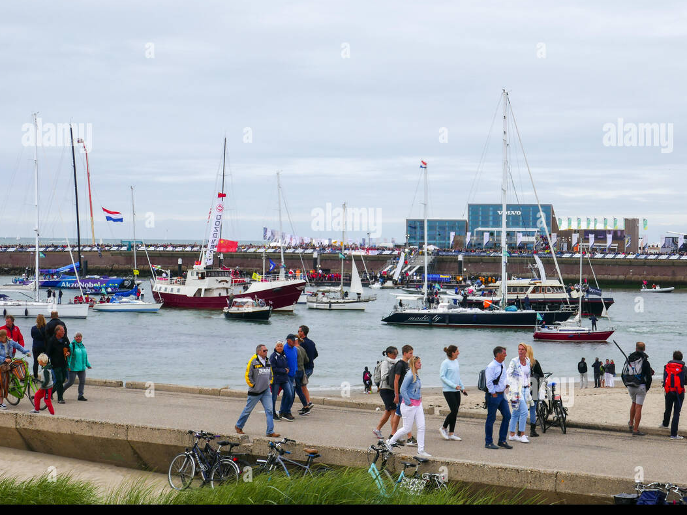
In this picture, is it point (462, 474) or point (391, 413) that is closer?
point (462, 474)

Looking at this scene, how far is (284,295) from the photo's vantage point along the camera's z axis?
218 ft

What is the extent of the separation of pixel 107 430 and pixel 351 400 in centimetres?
571

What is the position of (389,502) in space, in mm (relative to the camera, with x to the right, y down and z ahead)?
(500, 2643, 8551)

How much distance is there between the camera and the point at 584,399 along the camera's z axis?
2032 centimetres

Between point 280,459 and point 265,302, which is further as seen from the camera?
point 265,302

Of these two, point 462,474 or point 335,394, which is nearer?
point 462,474

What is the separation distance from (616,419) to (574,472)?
24.1 ft

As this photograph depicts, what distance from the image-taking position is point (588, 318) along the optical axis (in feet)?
208

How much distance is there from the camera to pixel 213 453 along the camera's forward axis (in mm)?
10152

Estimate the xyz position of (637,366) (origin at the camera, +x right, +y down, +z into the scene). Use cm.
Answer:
(491, 182, 1321)

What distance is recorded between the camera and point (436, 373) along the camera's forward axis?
33.4 metres

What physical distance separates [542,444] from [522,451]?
78 centimetres

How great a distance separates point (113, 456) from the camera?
39.9 feet

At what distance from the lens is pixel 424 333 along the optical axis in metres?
54.3

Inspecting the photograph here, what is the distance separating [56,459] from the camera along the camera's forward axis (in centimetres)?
1242

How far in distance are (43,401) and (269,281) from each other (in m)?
53.1

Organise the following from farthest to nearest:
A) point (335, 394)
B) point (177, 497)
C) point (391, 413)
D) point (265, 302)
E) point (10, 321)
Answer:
point (265, 302), point (335, 394), point (10, 321), point (391, 413), point (177, 497)

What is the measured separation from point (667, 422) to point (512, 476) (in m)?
5.27

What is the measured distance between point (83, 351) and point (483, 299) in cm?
5457

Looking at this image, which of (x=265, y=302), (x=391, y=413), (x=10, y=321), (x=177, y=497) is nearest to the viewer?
(x=177, y=497)

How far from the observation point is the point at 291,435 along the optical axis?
1254 centimetres

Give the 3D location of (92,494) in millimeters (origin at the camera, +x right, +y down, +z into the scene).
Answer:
(-2940, 2784, 9315)
